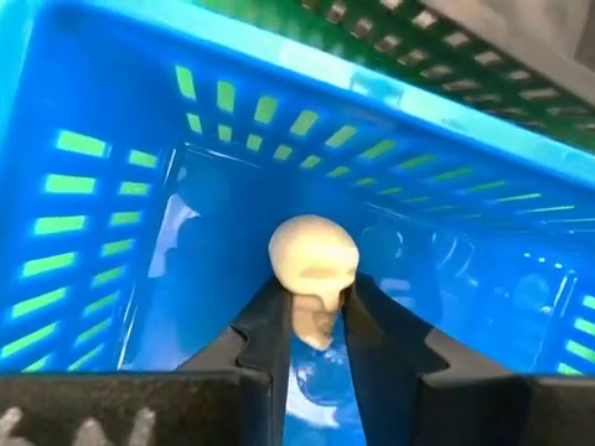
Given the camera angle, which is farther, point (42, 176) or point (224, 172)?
point (224, 172)

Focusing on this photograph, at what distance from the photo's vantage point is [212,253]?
0.367 ft

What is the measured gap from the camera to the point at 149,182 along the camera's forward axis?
0.333 feet

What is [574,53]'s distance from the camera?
122mm

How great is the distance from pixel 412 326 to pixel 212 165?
0.219 ft

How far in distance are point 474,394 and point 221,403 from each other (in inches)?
1.30

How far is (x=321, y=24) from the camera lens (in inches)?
4.35

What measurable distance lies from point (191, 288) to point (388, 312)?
0.186ft

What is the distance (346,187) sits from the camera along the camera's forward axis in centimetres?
11.5

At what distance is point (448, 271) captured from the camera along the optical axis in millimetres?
128

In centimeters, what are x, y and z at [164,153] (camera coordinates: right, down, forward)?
(-3.5, -1.8, 10.4)

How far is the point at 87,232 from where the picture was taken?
84 mm

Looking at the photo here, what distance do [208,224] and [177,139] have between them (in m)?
0.02

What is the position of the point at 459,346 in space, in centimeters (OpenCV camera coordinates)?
(2.7, 2.1, 6.8)

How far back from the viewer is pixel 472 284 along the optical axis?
0.426 feet

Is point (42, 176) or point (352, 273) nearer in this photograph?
point (42, 176)

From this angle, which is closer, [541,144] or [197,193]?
[541,144]

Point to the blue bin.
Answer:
[103,186]
